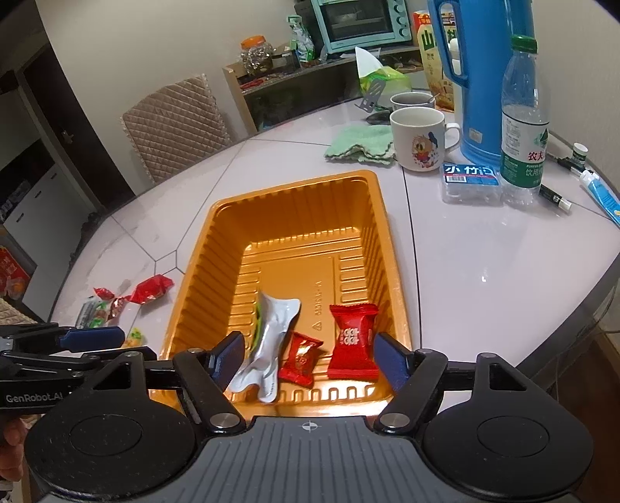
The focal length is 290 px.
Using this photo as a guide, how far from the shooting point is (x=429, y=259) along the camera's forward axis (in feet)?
1.01

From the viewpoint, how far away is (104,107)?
1.03 m

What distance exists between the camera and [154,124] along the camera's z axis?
1.04m

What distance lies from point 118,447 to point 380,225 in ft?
0.86

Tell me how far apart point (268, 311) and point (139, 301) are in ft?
0.71

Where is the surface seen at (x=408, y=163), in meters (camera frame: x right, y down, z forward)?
(0.151, -0.159, 0.404)

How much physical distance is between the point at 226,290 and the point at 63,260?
267.0cm

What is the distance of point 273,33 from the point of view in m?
1.08

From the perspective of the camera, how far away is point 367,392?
0.23 meters

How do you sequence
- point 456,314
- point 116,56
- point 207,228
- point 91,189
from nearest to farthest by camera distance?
point 456,314
point 207,228
point 116,56
point 91,189

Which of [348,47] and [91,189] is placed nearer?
[348,47]

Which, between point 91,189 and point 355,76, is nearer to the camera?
point 355,76

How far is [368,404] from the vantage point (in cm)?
16.7

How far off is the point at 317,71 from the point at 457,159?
1243 millimetres

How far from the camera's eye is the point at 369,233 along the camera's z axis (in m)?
0.31

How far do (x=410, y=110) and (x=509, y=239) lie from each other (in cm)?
25.2

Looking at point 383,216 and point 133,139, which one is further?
point 133,139

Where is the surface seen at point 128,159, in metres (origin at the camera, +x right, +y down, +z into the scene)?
(-0.984, -0.587, 1.277)

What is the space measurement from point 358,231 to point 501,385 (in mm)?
302

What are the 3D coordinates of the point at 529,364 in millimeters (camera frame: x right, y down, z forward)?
(204, 90, 201)

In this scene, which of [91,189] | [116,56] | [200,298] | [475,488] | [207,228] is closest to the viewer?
[475,488]

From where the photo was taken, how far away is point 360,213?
0.35 metres

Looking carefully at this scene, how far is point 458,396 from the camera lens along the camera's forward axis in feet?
0.62
